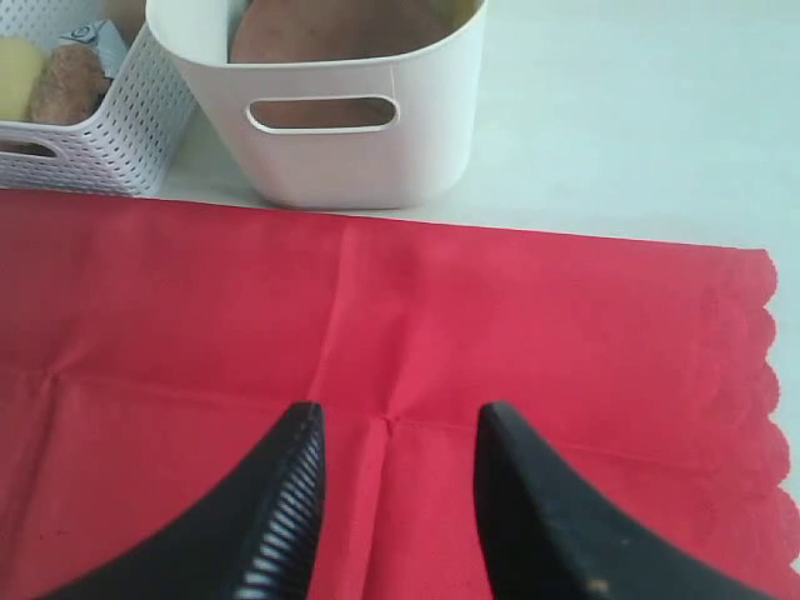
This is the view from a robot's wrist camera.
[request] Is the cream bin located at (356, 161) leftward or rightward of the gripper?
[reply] left
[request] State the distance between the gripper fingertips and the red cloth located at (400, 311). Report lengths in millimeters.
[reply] ~255 millimetres
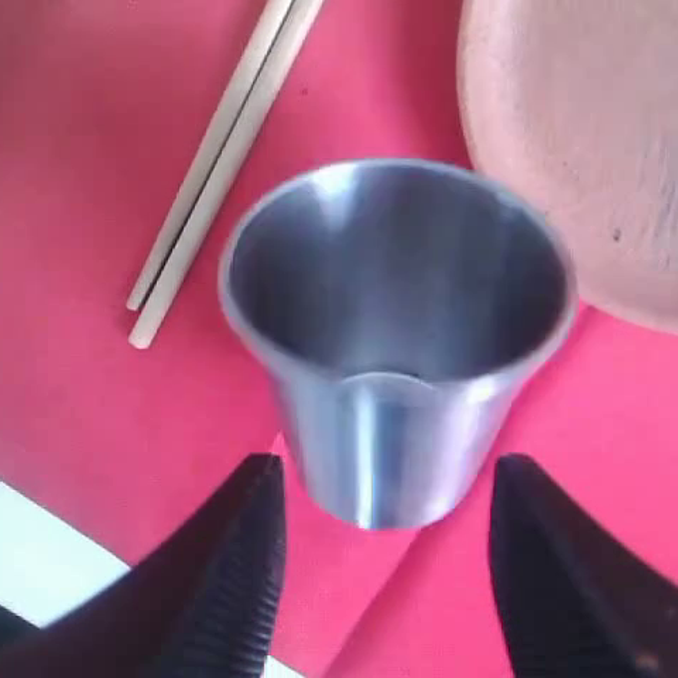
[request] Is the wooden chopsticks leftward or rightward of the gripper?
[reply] left
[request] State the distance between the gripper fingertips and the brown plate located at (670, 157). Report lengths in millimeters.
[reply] ~134 millimetres
